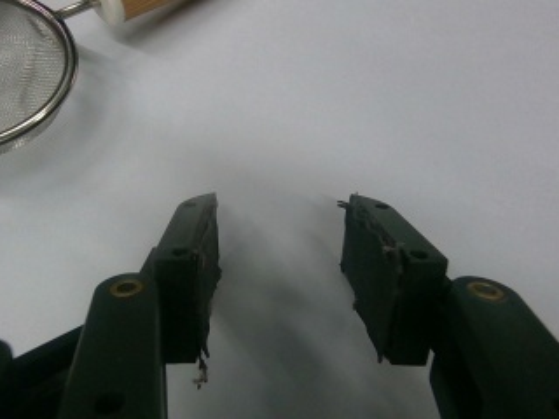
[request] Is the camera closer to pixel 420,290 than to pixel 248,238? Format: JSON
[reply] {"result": true}
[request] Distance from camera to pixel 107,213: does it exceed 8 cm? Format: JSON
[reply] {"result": true}
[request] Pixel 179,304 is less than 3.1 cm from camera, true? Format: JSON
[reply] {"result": false}
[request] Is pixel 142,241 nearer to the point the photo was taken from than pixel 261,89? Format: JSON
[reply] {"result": true}
